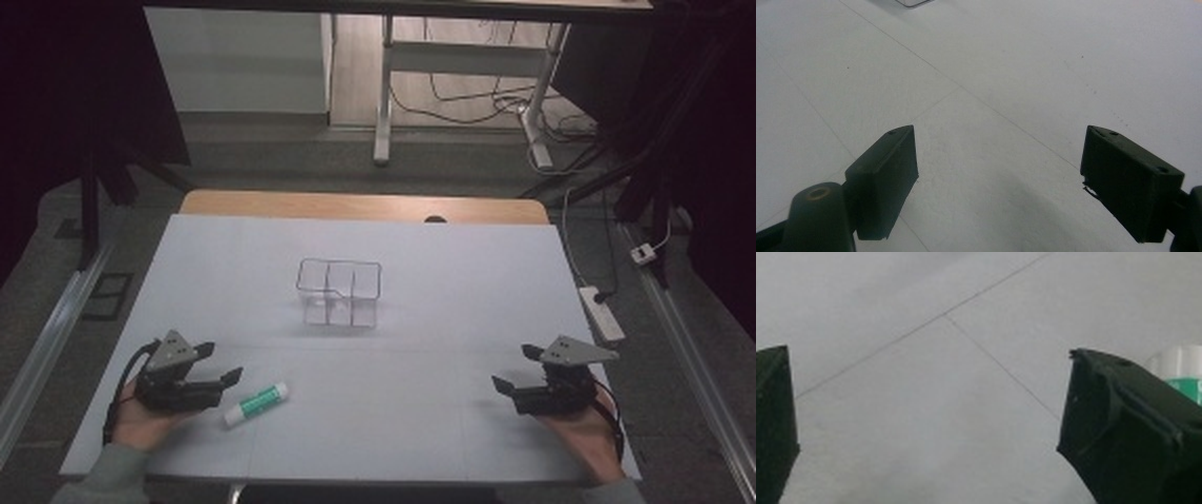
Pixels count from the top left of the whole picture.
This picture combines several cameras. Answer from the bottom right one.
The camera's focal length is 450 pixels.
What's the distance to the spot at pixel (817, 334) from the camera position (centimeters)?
Roughly 16.3 centimeters
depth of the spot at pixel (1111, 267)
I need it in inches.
Roughly 8.2 inches
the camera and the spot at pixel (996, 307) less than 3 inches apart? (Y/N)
N
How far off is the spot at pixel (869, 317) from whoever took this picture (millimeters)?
Roughly 172 millimeters
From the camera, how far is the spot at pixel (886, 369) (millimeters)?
Roughly 158 millimeters
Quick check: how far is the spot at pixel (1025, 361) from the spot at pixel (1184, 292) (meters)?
Roughly 0.079 meters
